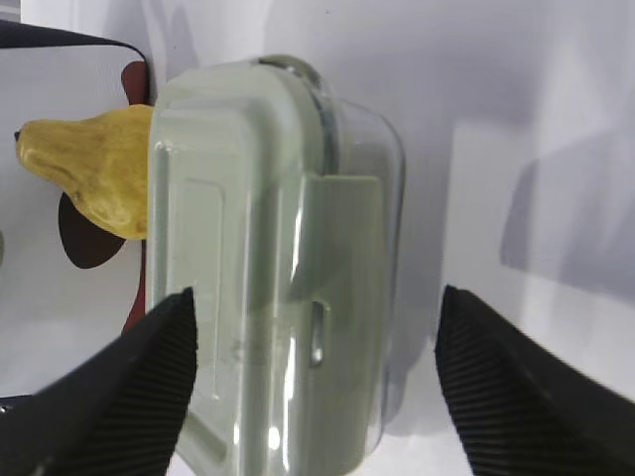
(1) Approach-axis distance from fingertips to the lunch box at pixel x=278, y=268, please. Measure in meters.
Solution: Approximately 0.013 m.
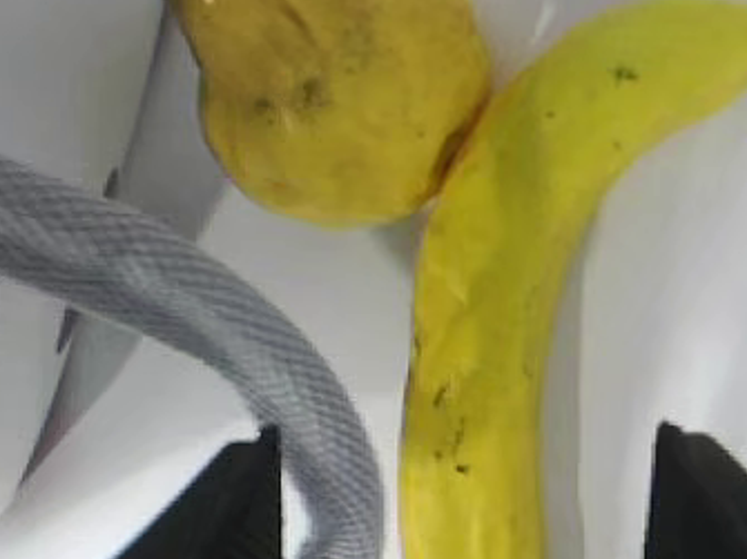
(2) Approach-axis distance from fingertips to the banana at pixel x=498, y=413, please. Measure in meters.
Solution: Approximately 0.107 m.
